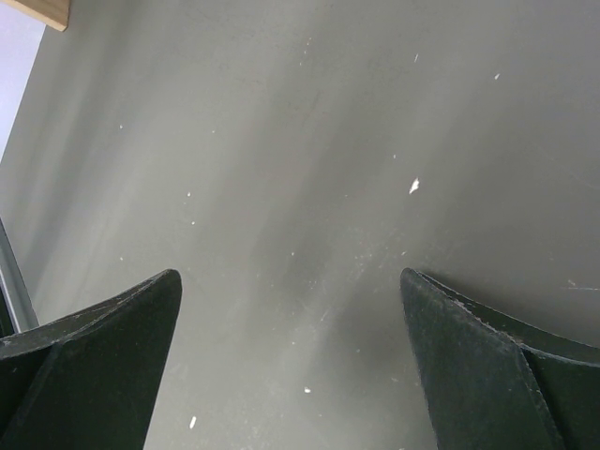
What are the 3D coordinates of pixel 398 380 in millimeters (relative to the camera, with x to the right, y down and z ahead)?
(40, 62, 149)

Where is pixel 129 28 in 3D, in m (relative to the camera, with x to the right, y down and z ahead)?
(-0.161, -0.188, 0.343)

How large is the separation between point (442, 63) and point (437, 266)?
3.40 inches

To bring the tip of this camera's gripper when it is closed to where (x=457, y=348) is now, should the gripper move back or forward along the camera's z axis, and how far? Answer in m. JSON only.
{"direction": "back", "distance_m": 0.051}

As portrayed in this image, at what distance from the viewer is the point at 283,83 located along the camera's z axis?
0.693 feet

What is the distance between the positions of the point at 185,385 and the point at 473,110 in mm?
218

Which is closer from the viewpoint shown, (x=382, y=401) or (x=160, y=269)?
(x=382, y=401)

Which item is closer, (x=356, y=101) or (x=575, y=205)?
(x=575, y=205)

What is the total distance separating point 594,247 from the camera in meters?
0.117

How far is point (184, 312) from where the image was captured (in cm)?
23.8

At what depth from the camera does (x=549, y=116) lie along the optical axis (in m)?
0.129

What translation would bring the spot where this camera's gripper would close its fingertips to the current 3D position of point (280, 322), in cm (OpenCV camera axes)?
(-0.6, 2.9, 4.0)

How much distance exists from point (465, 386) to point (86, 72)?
45.6 cm

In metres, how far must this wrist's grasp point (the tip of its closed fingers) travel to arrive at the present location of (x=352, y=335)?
0.042

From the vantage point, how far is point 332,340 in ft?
0.558

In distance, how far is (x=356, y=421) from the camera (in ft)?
0.516

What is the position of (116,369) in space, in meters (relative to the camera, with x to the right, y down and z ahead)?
(-0.048, 0.037, 0.095)

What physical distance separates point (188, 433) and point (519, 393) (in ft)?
0.678

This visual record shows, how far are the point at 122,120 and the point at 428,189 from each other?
0.941 ft

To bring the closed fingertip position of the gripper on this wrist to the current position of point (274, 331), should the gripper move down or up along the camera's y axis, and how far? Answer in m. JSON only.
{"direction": "down", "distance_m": 0.034}

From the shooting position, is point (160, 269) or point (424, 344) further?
point (160, 269)

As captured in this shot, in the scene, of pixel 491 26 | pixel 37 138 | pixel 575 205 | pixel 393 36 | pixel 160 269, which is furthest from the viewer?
pixel 37 138

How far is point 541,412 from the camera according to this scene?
6.5 cm

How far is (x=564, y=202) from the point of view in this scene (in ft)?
0.404

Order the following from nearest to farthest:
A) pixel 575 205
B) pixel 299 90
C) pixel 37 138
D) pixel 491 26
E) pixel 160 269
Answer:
1. pixel 575 205
2. pixel 491 26
3. pixel 299 90
4. pixel 160 269
5. pixel 37 138

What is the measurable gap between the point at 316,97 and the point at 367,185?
6.0 cm

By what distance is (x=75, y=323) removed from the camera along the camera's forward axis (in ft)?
0.291
